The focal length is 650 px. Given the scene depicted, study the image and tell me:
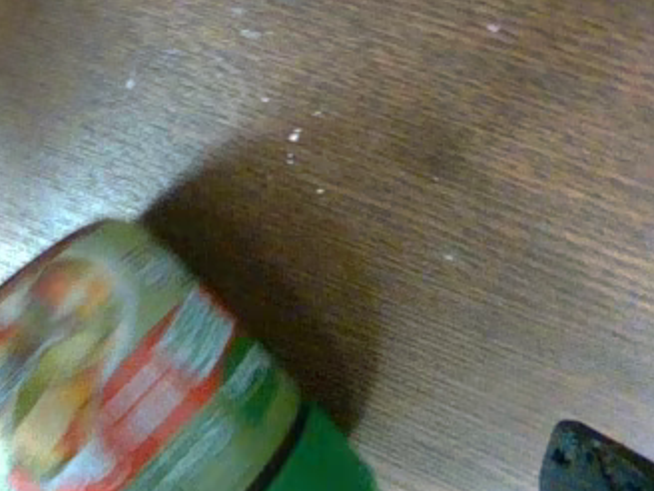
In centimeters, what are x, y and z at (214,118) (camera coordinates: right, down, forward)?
(-2.6, -2.9, 14.4)

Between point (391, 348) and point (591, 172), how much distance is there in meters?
0.057

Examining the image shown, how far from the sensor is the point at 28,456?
11.6 cm

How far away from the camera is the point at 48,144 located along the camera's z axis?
16.2 centimetres

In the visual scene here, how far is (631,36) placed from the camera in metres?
0.113

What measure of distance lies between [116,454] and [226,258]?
56 mm

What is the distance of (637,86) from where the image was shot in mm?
116

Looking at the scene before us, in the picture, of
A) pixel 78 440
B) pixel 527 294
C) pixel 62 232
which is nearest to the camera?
pixel 78 440

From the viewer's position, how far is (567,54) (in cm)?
11.7

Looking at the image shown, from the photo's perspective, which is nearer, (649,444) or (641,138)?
(641,138)

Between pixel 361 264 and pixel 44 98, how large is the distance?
3.57 inches

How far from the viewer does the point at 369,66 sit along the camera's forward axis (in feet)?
0.421

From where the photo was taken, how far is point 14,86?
15.8cm

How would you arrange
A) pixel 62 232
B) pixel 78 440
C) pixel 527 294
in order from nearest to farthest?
pixel 78 440 → pixel 527 294 → pixel 62 232

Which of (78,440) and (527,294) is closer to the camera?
(78,440)

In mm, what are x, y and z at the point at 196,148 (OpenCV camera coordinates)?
(-31, -23, 148)

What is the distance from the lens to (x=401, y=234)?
0.141 metres

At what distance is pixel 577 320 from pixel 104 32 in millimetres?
119

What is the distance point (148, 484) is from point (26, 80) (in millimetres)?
104

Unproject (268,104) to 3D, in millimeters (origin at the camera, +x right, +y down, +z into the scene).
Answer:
(-13, -30, 138)

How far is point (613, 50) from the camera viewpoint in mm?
115

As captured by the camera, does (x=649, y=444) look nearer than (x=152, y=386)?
No
